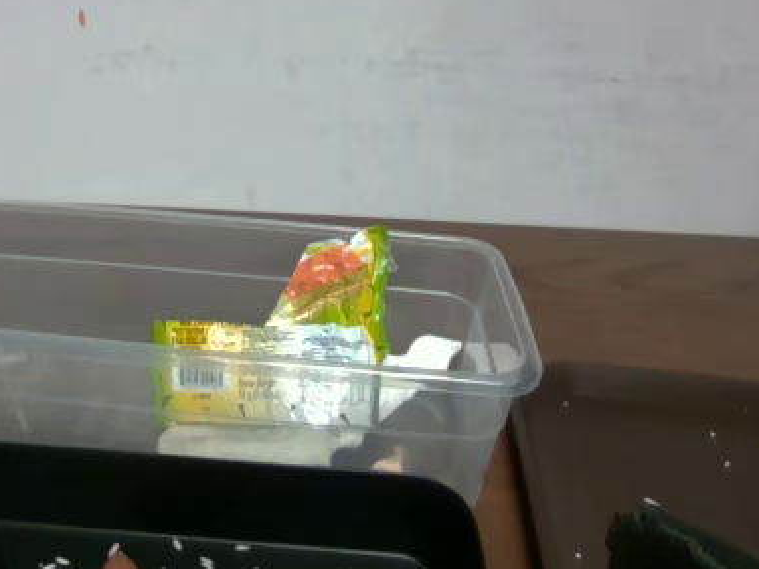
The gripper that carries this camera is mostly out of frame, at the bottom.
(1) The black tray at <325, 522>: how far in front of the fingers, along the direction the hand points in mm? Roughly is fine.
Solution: 144
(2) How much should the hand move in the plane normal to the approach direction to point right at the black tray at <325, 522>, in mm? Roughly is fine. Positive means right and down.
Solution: [6, 135]
